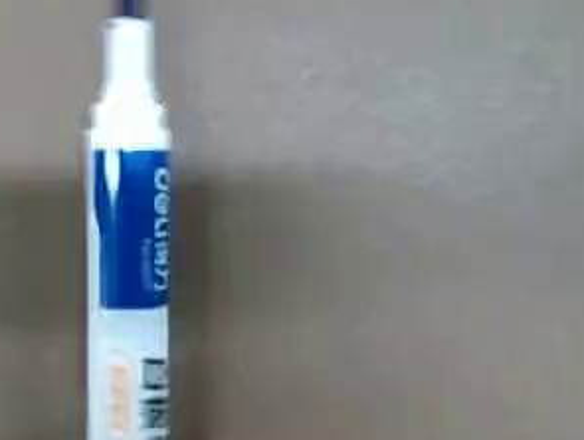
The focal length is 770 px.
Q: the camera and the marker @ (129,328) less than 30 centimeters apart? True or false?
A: true
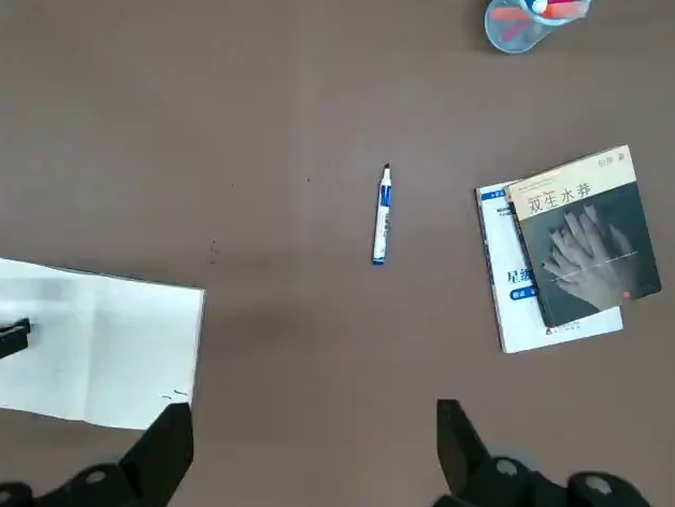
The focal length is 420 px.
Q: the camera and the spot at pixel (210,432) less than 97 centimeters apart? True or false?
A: true
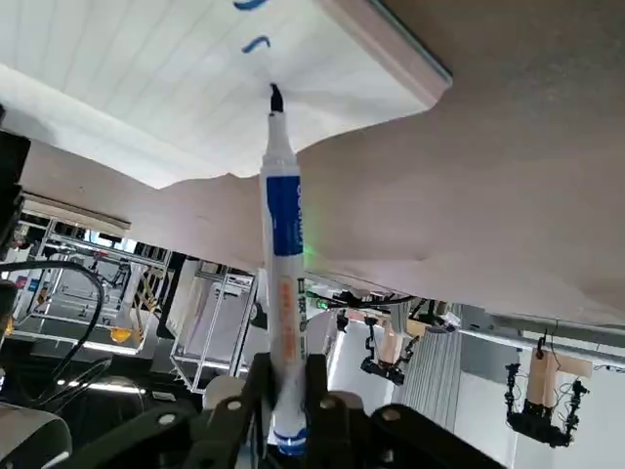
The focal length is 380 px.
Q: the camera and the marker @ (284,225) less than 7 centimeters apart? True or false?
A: false
